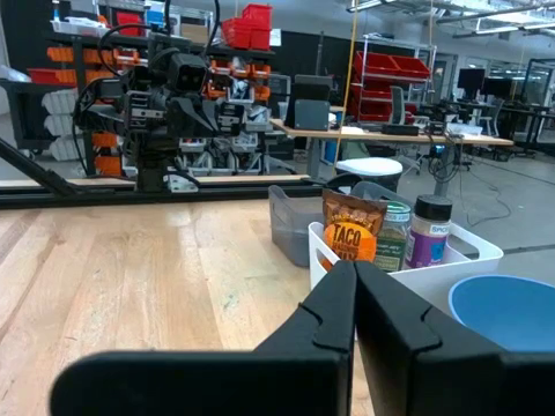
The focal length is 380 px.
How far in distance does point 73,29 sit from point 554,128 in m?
5.47

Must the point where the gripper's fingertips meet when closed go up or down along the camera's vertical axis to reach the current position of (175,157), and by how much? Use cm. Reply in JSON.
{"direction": "up", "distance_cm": 11.6}

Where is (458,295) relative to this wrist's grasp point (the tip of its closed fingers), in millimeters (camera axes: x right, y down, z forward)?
(148, 63, 227)

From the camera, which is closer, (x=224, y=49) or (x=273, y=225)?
(x=273, y=225)

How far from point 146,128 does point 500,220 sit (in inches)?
125.68

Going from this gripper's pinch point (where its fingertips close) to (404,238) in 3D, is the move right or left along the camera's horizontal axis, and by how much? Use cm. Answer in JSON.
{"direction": "right", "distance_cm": 12.5}

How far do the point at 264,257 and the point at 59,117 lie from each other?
2570 mm

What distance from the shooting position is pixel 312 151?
2827 mm

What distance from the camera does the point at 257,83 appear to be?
238.4 centimetres

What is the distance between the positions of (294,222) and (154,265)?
7.31 inches

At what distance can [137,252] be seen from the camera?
1.694ft

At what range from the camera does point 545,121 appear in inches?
183.34

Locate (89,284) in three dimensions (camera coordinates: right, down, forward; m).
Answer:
(-0.207, 0.086, 0.435)

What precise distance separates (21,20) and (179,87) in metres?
4.32

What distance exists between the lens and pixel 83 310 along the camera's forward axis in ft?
1.28

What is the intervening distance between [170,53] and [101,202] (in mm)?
281

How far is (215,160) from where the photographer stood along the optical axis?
2.44m

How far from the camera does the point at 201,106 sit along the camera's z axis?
0.57 metres

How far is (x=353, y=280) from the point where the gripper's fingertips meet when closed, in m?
0.02

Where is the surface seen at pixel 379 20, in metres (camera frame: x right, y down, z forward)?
(1.383, -2.530, 4.910)

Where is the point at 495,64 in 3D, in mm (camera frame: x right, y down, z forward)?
(3021, -1999, 4882)

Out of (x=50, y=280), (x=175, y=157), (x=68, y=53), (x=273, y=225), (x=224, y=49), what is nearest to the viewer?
(x=50, y=280)

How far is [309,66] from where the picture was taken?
4.86m

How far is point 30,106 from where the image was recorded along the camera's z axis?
12.025 feet

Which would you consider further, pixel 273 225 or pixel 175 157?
pixel 175 157

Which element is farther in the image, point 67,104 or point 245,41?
point 67,104

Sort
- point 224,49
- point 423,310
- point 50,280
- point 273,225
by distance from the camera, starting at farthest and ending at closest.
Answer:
1. point 224,49
2. point 273,225
3. point 50,280
4. point 423,310
